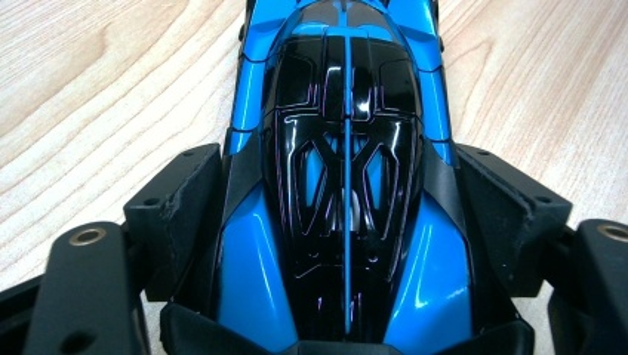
Checking: how far is the car @ column 344, row 111 from my camera right now? Measure in mm.
86
How far back from the lens is the point at column 285, row 261? Measure in mm.
78
How far is the point at column 492, row 204 from me, looking through this camera? Measure in mm.
79
Are the camera and the point at column 396, row 27 separated by more than 50 mm?
yes
I want to know how far the point at column 449, row 329 is from the camera. Measure in mm.
74
So how far away from us is the point at column 313, row 215 in this picture? Measure in mm.
80
Guess how far the point at column 458, row 243 is from the lens. Measure in mm.
81
